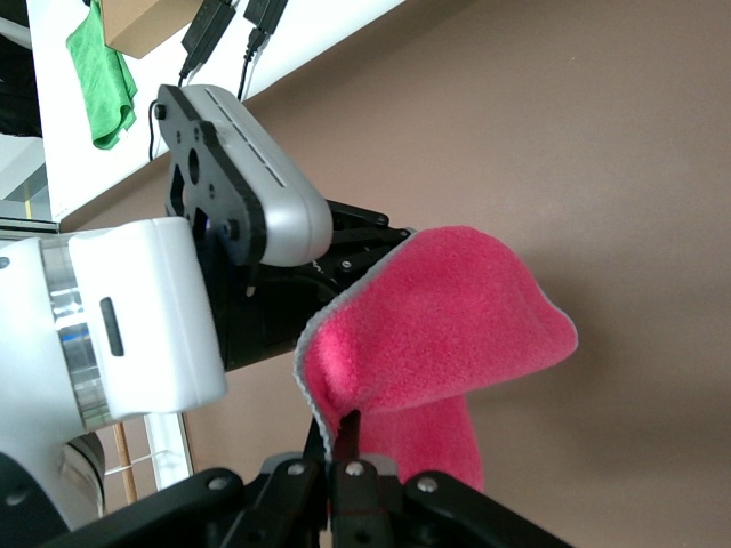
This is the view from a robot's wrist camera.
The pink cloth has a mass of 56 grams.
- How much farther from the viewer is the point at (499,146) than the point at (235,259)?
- Roughly 34.3cm
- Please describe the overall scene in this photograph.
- A black gripper at the lower edge of the view and a second robotic arm, coloured white, silver and black, are both at a folded pink cloth with a grey border. Behind them is a plain brown surface. At the upper left, a green cloth, part of a cardboard box and black cables are visible on a white surface.
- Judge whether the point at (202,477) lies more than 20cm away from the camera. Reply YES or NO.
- NO
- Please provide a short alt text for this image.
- Robotic grippers at a pink cloth with a grey edge.
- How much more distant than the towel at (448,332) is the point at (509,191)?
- Roughly 30.5cm
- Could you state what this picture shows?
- The picture shows a pink cloth between a black gripper and a white, silver and black robotic arm, against a plain brown background.
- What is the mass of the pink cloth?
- 56 grams
